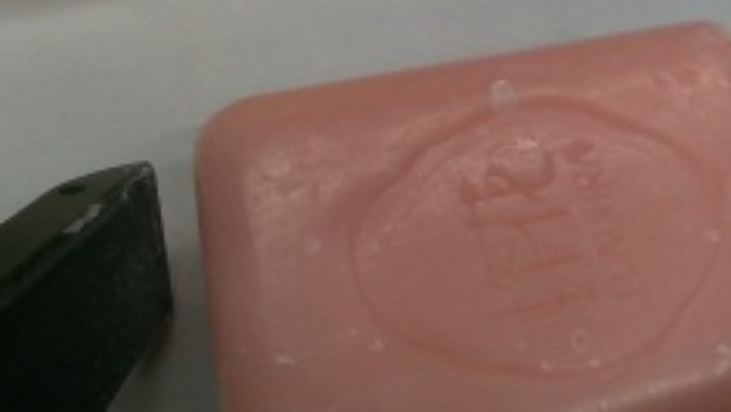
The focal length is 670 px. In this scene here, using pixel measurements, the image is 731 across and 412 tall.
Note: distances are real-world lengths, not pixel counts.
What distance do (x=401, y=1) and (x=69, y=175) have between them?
61 millimetres

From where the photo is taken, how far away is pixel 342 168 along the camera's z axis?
0.080m

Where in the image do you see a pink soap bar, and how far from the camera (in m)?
(528, 274), 0.076 m

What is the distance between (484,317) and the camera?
0.075 meters

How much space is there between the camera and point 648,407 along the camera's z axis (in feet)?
0.238

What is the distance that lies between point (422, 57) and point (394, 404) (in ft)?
0.205

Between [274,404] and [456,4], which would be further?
[456,4]

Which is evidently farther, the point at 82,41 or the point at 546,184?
the point at 82,41

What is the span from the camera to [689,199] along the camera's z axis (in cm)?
7.8

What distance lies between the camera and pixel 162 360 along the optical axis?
0.322ft

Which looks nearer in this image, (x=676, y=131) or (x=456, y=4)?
(x=676, y=131)

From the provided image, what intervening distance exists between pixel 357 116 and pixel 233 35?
43 mm

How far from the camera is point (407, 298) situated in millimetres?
76

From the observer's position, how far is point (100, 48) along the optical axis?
0.374 feet

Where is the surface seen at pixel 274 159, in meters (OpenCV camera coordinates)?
(-0.011, -0.006, 0.081)

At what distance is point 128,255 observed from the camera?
8.1 centimetres

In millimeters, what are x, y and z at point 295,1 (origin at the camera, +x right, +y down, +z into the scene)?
(-12, -36, 117)

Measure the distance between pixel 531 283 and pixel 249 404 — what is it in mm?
33
